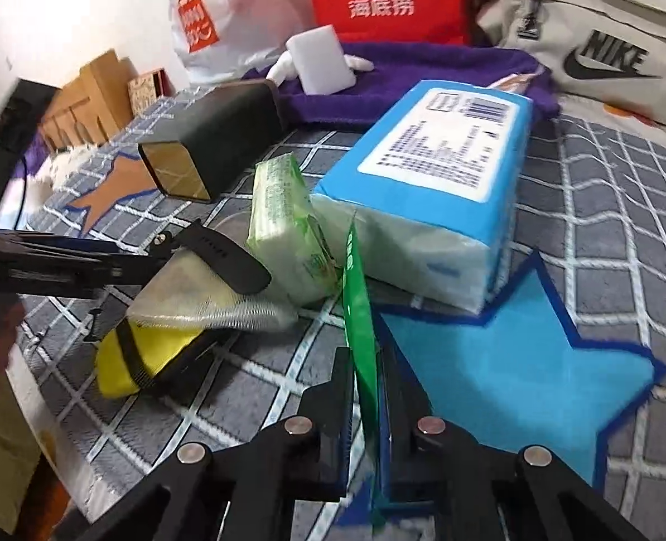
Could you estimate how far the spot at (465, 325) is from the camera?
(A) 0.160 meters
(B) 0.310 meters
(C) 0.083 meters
A
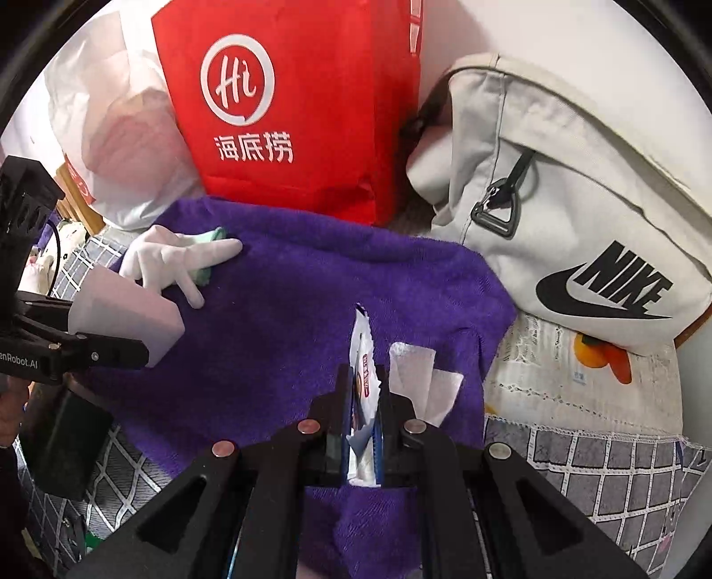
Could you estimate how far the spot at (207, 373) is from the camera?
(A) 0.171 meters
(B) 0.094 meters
A
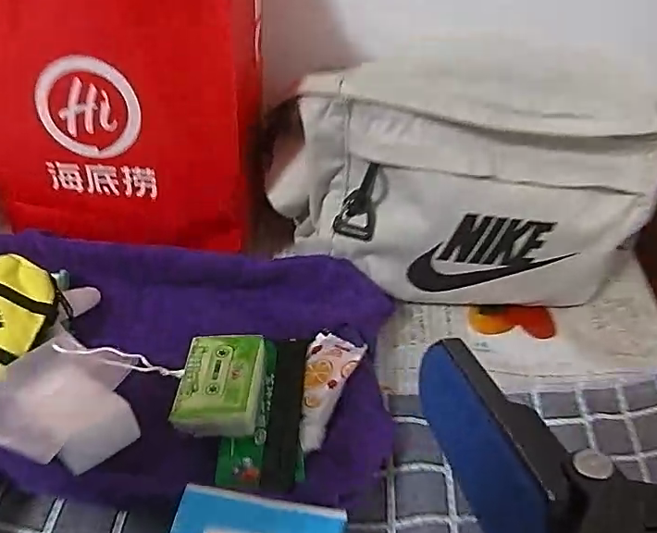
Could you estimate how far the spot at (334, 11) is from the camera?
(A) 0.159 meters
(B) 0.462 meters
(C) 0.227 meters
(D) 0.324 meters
B
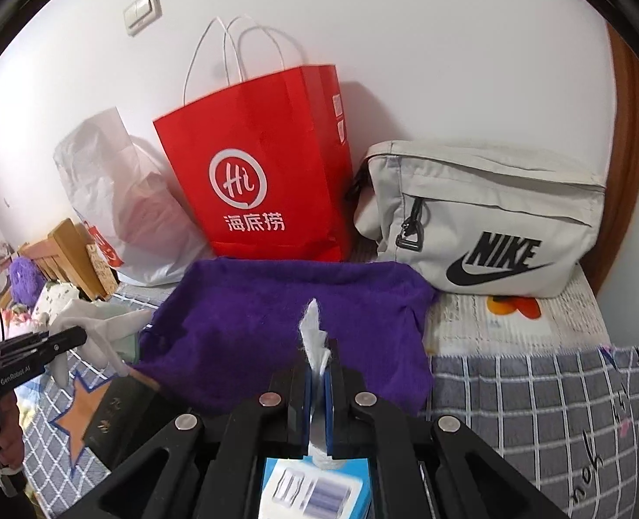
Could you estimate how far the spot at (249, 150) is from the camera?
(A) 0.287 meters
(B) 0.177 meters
A
